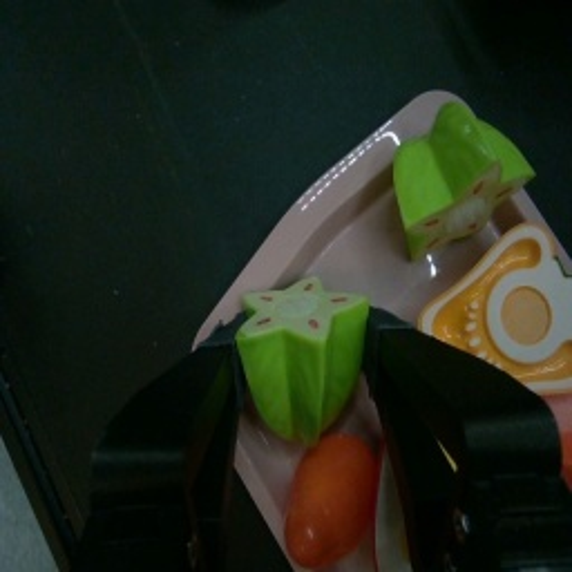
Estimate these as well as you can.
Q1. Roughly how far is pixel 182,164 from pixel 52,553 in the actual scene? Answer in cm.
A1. The real-world distance between pixel 182,164 and pixel 52,553 is approximately 14.2 centimetres.

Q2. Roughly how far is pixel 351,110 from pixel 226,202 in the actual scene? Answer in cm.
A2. The real-world distance between pixel 351,110 and pixel 226,202 is approximately 6.5 centimetres.

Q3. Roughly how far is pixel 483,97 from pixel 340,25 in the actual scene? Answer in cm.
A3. The real-world distance between pixel 483,97 and pixel 340,25 is approximately 7.0 centimetres.

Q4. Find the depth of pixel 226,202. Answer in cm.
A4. Pixel 226,202 appears at a camera distance of 15.9 centimetres.

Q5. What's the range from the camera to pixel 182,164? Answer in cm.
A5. Pixel 182,164 is at a depth of 16.1 centimetres.

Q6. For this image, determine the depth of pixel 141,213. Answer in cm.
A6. The picture puts pixel 141,213 at a depth of 15.8 centimetres.

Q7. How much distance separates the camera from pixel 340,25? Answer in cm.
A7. The camera depth at pixel 340,25 is 16.2 centimetres.

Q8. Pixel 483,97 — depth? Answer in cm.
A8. Measured from the camera, pixel 483,97 is 15.8 centimetres away.

